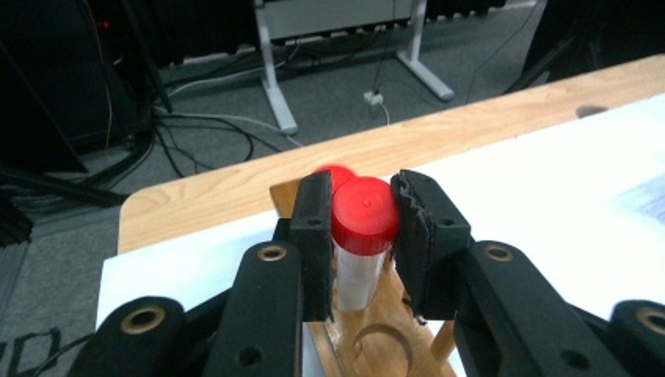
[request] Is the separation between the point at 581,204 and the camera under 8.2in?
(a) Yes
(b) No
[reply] (b) No
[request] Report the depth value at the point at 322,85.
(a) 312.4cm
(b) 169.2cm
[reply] (b) 169.2cm
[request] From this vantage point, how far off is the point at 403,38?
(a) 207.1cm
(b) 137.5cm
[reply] (a) 207.1cm
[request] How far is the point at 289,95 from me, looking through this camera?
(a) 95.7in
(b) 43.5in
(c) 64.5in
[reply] (c) 64.5in
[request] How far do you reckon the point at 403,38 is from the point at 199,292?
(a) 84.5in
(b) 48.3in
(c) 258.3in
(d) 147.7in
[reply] (a) 84.5in
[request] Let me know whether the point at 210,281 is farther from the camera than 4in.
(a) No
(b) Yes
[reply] (b) Yes
